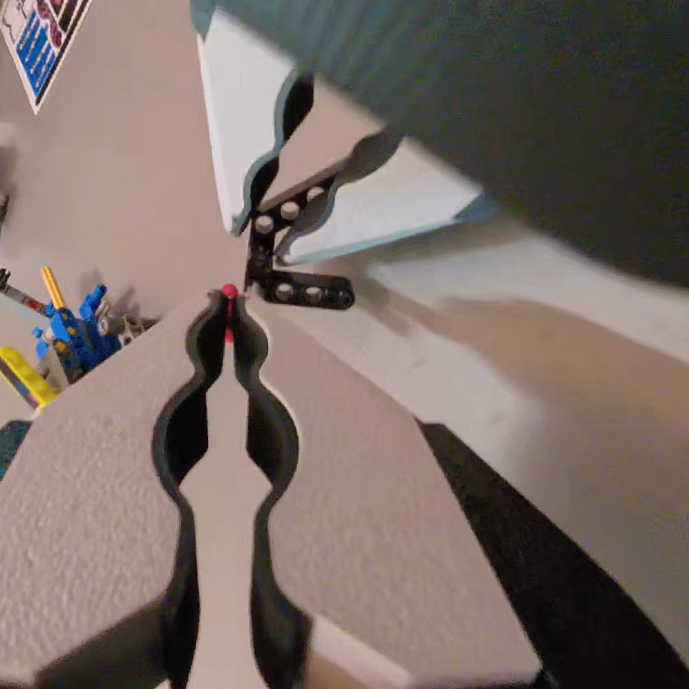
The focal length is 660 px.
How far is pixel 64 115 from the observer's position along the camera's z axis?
303mm

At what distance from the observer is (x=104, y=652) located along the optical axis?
6.2cm

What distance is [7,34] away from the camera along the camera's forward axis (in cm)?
33.9

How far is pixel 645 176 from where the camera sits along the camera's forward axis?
0.128 feet

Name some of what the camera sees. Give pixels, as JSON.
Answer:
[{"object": "red-tipped pin", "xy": [229, 292]}]

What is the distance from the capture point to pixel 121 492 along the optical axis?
0.08 m

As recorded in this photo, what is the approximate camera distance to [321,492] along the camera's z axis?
0.09 meters
